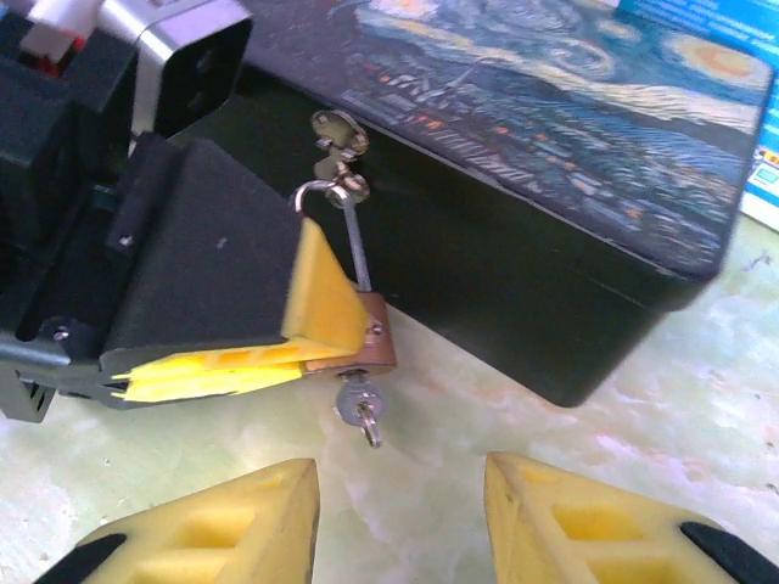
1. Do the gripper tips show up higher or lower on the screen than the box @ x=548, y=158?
Lower.
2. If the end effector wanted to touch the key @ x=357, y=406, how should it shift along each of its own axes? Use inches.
0.5 in left; 0.9 in down; 2.0 in forward.
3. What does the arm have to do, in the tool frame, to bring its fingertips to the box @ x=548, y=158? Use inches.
1.9 in right; 1.9 in up; 3.4 in forward.
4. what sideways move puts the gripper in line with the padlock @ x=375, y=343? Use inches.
0.3 in left.
